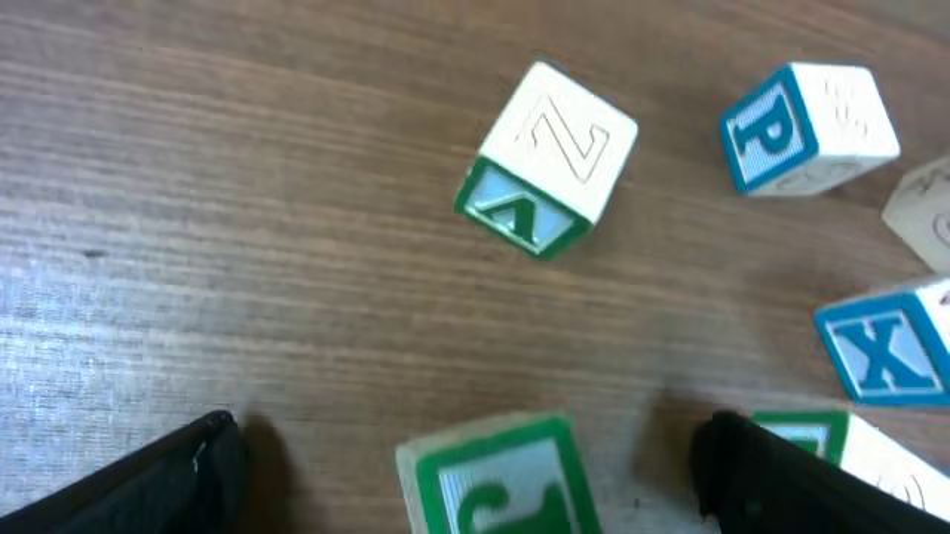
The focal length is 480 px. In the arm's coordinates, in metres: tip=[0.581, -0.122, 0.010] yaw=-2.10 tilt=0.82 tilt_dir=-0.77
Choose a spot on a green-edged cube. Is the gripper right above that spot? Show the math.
Green-edged cube: pixel (498, 482)
Spot straight below the gripper: (471, 438)
Gap right in the picture ≈ 0.002 m
Gap up in the picture ≈ -0.007 m
Picture right, in the arm's axes = (cos(yaw), sin(yaw)) = (cos(-2.10), sin(-2.10)) = (-0.505, -0.863)
Picture up, in the arm's axes = (-sin(yaw), cos(yaw)) = (0.863, -0.505)
Move = gap right × picture right + gap up × picture up = 0.002 × (-0.505, -0.863) + (-0.007) × (0.863, -0.505) = (-0.007, 0.002) m
Goal = tip + move = (0.581, -0.122) + (-0.007, 0.002) = (0.574, -0.120) m
Length of the move = √((-0.007)² + 0.002²) = 0.007 m
Lined up (within 0.02 m)? 0.007 < 0.02, so yes
